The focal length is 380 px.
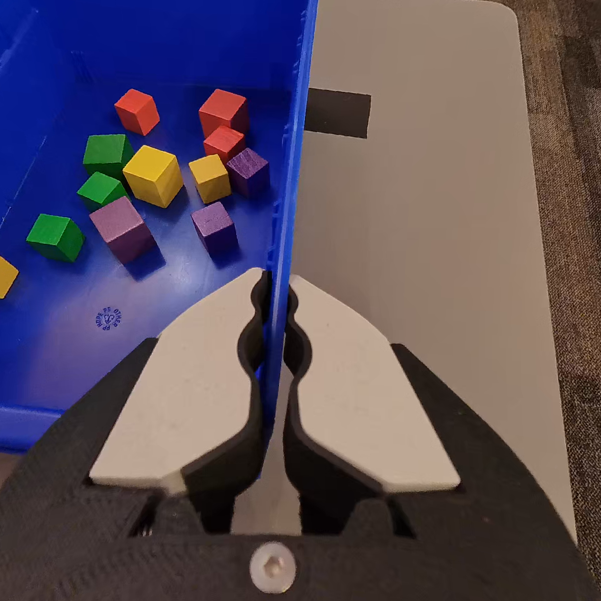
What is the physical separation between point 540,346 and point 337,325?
175mm

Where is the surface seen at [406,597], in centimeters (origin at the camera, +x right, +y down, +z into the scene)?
(1.3, 3.7, 4.9)

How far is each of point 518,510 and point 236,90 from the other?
32.4 cm

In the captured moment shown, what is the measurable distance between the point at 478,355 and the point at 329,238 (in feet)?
0.363

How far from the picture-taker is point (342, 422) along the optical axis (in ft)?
0.248

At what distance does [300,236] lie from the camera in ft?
0.822

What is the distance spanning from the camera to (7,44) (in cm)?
23.5

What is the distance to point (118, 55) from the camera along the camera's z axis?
0.285 meters

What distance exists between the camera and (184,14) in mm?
261

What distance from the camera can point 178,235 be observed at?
241 millimetres

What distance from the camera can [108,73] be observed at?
0.973ft

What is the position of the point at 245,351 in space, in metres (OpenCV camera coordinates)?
(-0.014, 0.013, 0.096)

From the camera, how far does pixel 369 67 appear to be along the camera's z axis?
0.324 meters

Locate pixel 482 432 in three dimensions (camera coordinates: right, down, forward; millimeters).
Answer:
(34, 25, 76)

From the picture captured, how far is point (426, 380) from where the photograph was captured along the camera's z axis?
0.286ft
